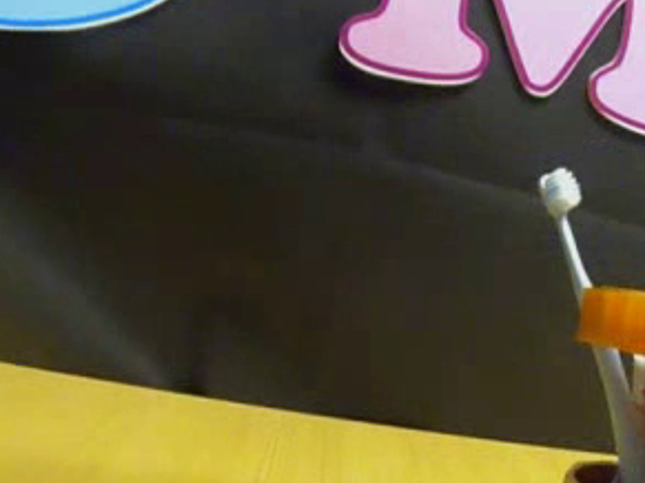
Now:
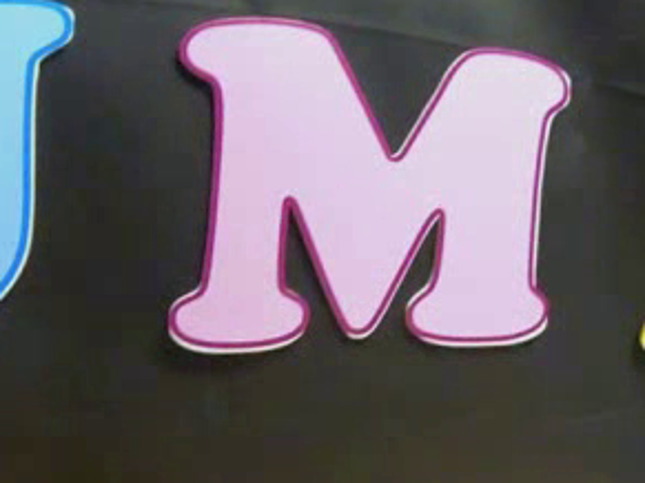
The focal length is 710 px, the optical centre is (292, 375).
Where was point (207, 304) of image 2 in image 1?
[382, 26]
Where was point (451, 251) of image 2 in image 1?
[637, 36]
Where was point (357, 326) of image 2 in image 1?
[538, 83]
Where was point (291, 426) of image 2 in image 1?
[453, 185]
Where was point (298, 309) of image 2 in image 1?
[477, 51]
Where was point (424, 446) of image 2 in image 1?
[594, 253]
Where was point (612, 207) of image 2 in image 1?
out of view
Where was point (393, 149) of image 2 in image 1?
out of view
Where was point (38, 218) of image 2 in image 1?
out of view
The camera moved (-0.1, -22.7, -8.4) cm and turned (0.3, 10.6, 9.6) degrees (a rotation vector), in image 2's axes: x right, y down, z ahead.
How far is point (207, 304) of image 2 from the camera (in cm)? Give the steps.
Match in image 1: (382, 26)
Lens distortion: too large to triangulate
Estimated depth ~ 58.1 cm
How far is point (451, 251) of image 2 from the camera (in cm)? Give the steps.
Match in image 1: (637, 36)
Lens distortion: too large to triangulate
Estimated depth ~ 60.9 cm
